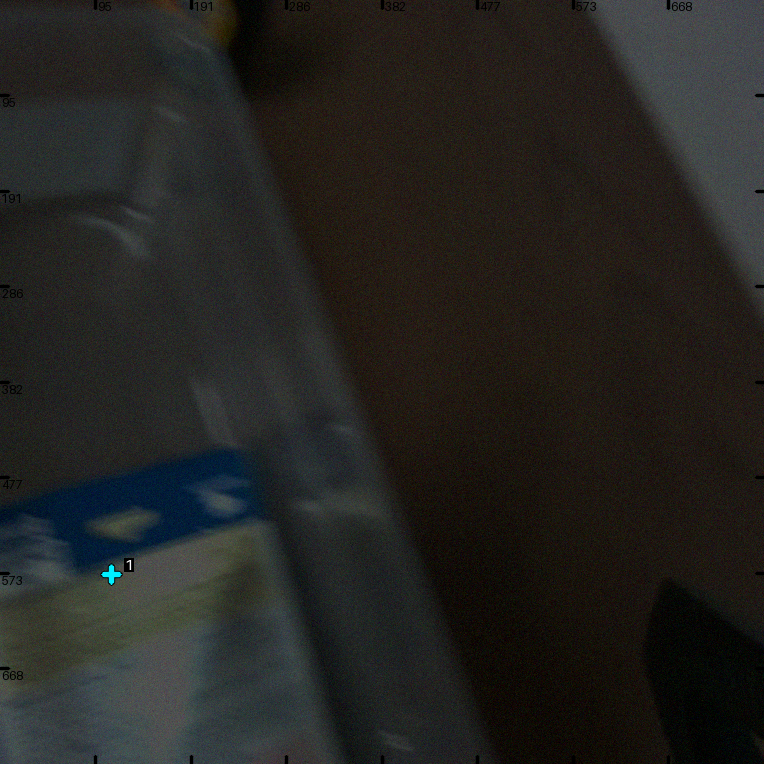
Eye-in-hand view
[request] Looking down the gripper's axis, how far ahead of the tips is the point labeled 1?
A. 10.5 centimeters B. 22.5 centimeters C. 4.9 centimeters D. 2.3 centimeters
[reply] A
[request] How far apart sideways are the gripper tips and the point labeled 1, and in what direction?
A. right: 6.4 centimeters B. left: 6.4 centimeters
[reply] B
